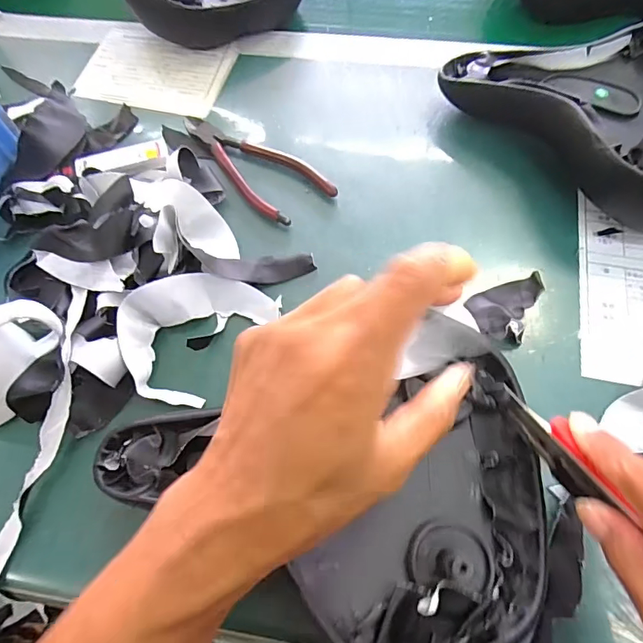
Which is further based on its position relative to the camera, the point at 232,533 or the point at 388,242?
the point at 388,242

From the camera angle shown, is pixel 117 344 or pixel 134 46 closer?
pixel 117 344

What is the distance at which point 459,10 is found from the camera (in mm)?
531

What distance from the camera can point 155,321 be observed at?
33.0 cm

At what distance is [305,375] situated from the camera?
149 mm

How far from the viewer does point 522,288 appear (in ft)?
1.10

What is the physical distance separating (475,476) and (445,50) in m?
0.42

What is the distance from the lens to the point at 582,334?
328 millimetres

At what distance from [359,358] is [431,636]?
15.4 cm

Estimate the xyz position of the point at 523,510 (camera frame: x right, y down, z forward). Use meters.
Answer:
(0.109, 0.102, 0.242)

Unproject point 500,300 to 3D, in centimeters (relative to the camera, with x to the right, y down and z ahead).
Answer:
(13.3, -1.6, 33.4)

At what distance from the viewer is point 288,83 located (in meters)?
0.46

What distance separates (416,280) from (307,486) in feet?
0.25

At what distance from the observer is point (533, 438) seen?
24.5cm

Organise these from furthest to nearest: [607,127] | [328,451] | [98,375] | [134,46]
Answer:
[134,46]
[607,127]
[98,375]
[328,451]

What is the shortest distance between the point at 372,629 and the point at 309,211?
297 millimetres

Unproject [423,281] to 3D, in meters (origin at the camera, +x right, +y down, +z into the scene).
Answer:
(0.034, -0.013, 0.150)

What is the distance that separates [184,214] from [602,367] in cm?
33.7

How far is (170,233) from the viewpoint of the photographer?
0.34 metres

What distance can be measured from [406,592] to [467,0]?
60.5 cm

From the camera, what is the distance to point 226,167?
397 millimetres

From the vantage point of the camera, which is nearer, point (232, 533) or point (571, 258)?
point (232, 533)

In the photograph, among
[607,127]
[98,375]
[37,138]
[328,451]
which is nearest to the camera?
[328,451]
